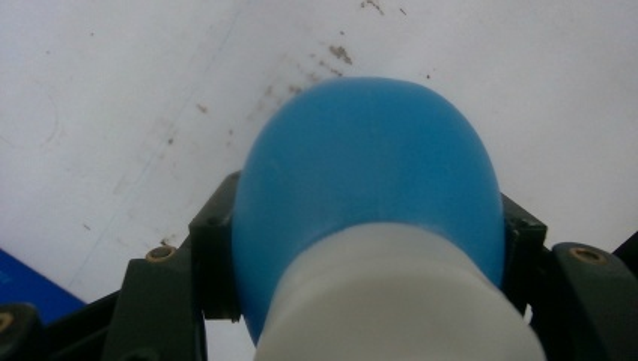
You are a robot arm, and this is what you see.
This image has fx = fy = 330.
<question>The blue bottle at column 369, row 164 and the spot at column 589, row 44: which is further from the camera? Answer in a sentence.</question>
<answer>Of the blue bottle at column 369, row 164 and the spot at column 589, row 44, the one with the larger depth is the spot at column 589, row 44.</answer>
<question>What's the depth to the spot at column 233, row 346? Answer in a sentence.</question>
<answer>The spot at column 233, row 346 appears at a camera distance of 261 mm.</answer>
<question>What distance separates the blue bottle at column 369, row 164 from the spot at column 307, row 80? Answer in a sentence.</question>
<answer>From the blue bottle at column 369, row 164 to the spot at column 307, row 80 it is 149 mm.</answer>
